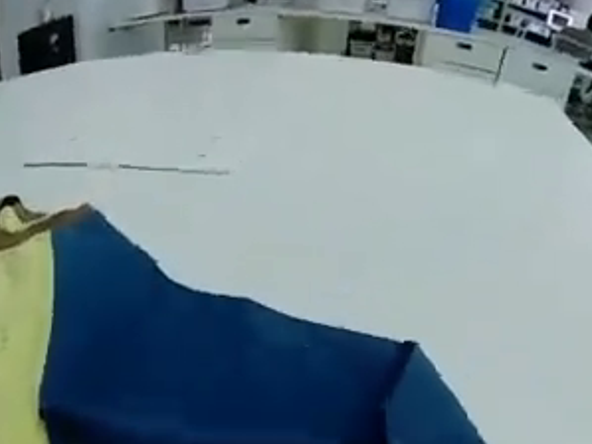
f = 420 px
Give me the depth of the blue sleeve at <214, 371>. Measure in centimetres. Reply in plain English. The z-distance from the camera to the blue sleeve at <214, 371> is 19.2 centimetres.
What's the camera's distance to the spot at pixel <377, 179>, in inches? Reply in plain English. Measured from the camera, the spot at pixel <377, 179> is 14.7 inches away.
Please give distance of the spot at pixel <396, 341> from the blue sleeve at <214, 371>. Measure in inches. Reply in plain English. Between the spot at pixel <396, 341> and the blue sleeve at <214, 371>, the distance is 3.8 inches.
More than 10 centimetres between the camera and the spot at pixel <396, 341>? yep
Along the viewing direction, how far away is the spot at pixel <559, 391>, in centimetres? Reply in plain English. The distance from the camera to the spot at pixel <559, 391> is 17.8 centimetres.
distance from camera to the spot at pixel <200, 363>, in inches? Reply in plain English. The range from the camera to the spot at pixel <200, 363> is 7.7 inches.
